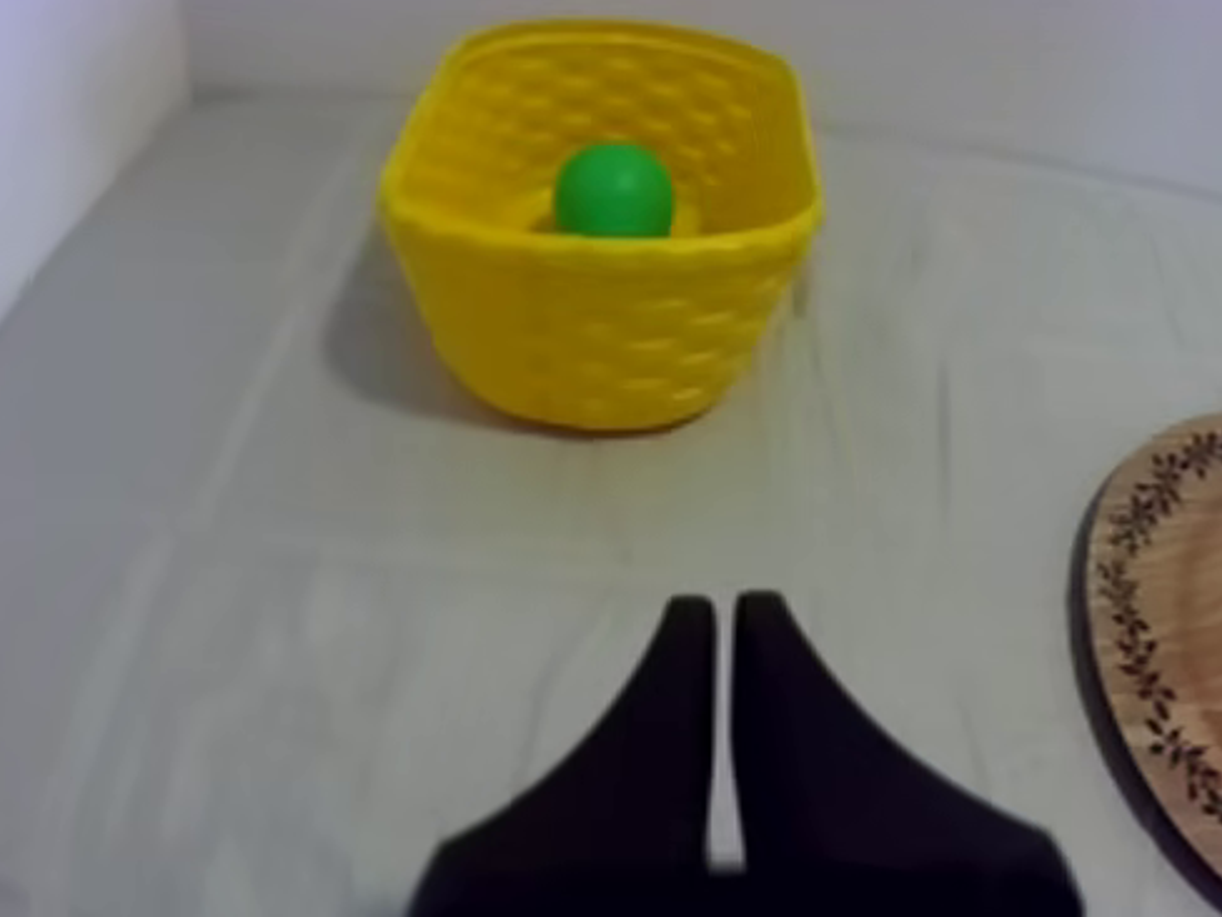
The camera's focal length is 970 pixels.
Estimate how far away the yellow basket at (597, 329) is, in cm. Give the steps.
Actual span: about 18.6 cm
Edge pixels: (386, 226), (815, 226)
Apparent span = 815 - 386 = 429 px
Distance = focal length * actual span / apparent span = 970 * 18.6 / 429 = 42.1 cm
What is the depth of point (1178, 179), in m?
0.697
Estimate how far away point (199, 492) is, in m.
0.437
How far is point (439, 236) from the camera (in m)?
0.385
